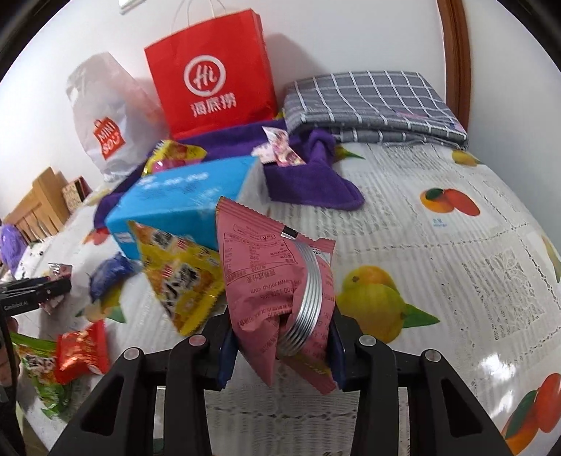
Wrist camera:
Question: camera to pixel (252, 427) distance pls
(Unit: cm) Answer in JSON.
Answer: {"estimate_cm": 8.6}

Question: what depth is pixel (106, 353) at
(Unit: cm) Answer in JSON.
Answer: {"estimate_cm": 11.7}

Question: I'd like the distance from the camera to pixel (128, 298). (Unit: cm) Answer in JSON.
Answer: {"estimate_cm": 17.0}

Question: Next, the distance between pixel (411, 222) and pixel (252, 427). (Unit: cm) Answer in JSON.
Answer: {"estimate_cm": 20.6}

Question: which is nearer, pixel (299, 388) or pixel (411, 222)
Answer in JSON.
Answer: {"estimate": "pixel (299, 388)"}

